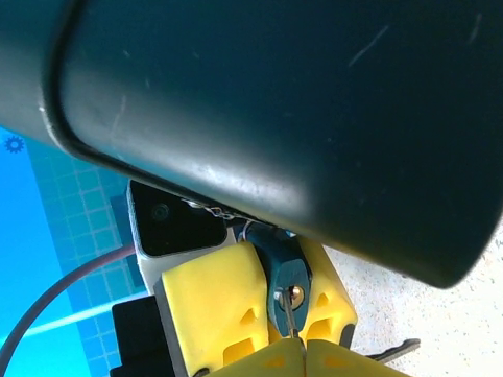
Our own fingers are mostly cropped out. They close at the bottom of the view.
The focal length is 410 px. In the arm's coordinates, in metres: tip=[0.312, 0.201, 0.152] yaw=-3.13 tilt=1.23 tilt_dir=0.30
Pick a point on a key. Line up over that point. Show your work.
Key: pixel (291, 322)
Spot straight below the gripper: right of the image
Gap right in the image ≈ -0.021 m
Gap up in the image ≈ -0.017 m
Image right, in the arm's axes = (cos(yaw), sin(yaw)) = (cos(-3.13), sin(-3.13)) = (-1.000, -0.012)
Image up, in the arm's axes = (-sin(yaw), cos(yaw)) = (0.012, -1.000)
Move = gap right · image right + gap up · image up = -0.021 · (-1.000, -0.012) + (-0.017) · (0.012, -1.000) = (0.021, 0.017) m
Target = tip + move = (0.312, 0.201) + (0.021, 0.017) = (0.333, 0.218) m
Length of the move = √(0.021² + 0.017²) = 0.027 m
Already lined up (within 0.02 m)? 0.027 ≥ 0.02, so no
